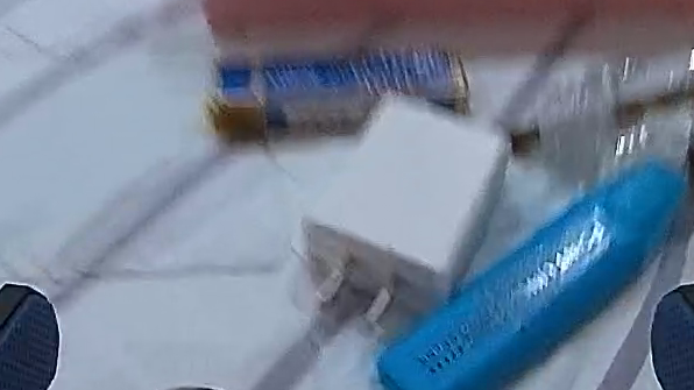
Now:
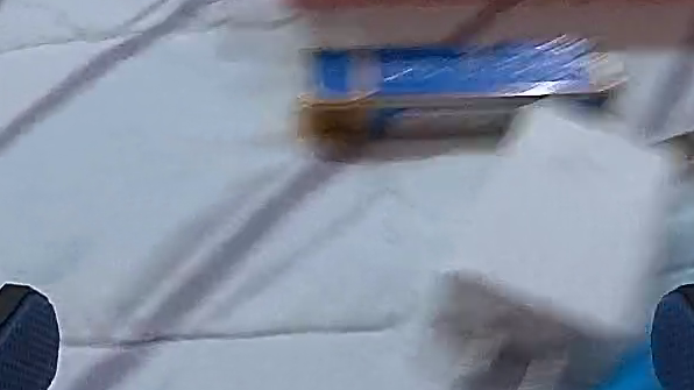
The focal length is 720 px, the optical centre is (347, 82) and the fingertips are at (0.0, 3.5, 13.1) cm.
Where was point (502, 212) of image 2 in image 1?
[355, 182]
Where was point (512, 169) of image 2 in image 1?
[367, 150]
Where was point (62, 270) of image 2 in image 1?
[17, 229]
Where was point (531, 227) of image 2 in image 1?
[374, 189]
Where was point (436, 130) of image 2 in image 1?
[321, 121]
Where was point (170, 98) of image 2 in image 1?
[108, 103]
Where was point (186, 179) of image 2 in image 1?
[118, 162]
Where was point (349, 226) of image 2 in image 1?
[243, 195]
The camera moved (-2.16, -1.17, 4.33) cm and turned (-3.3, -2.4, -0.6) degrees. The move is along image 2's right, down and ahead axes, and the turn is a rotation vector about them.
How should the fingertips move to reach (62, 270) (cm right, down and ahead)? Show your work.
In image 1: (17, 229)
Lens distortion: large, but it mostly cancels out here
Without the rotation = (17, 229) rotated by (3.3, 2.4, 0.6) degrees = (55, 181)
Disparity in y = 181 − 270 = -89 px
Pixels from centre = 181 − 82 = 99 px
Depth = (focal length × move down − pixels from centre × move ahead) / disparity = (720 × (-1.17) − 99 × 4.33) / (-89) = (-842.4 − 428.67) / (-89) = -1271.07 / (-89) = 14.3 cm
Right of the camera ≈ -6.2 cm
Down from the camera ≈ 4.1 cm
Offset = (right, down, depth) − fingertips = (-6.2, 4.1, 14.3) − (0.0, 3.5, 13.1) = (-6.2, 0.6, 1.2) cm
Between the fingers? no
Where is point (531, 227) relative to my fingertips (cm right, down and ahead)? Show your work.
In image 1: (374, 189)
Lens distortion: small
Without the rotation = (374, 189) rotated by (3.3, 2.4, 0.6) degrees = (403, 148)
Disparity in x = 403 − 531 = -128 px
Pixels from centre = 403 − 347 = 56 px
Depth = (focal length × move right − pixels from centre × move ahead) / disparity = (720 × (-2.16) − 56 × 4.33) / (-128) = (-1555.2 − 242.48) / (-128) = -1797.68 / (-128) = 14.0 cm
Right of the camera ≈ 3.8 cm
Down from the camera ≈ 2.9 cm
Offset = (right, down, depth) − fingertips = (3.8, 2.9, 14.0) − (0.0, 3.5, 13.1) = (3.8, -0.6, 0.9) cm
Between the fingers? maybe
